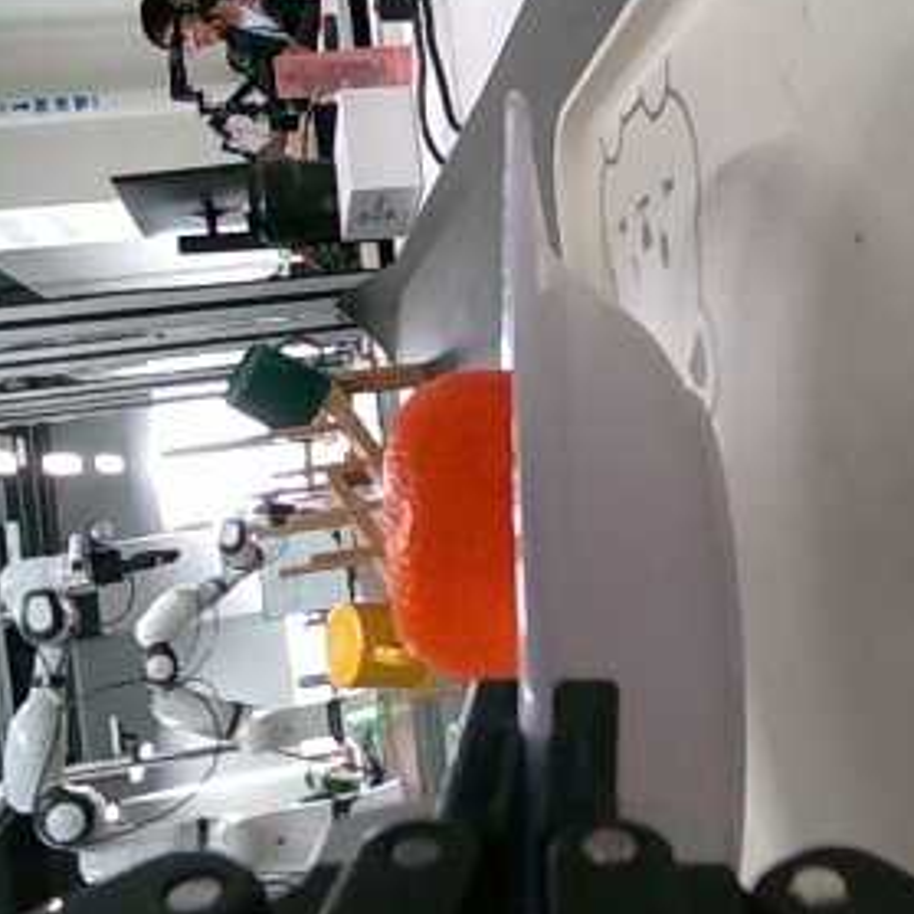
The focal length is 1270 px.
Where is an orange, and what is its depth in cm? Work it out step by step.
Location: (450, 434)
Edge pixels: (444, 375), (451, 673)
Size in pixels = sqrt((451 - 444)^2 + (673 - 375)^2) = 298 px
Actual size ≈ 5.1 cm
Depth = focal length * actual size / size in pixels = 1270 * 5.1 / 298 = 21.7 cm
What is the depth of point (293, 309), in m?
1.463
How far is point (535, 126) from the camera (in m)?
0.548
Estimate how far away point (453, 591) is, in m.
0.206
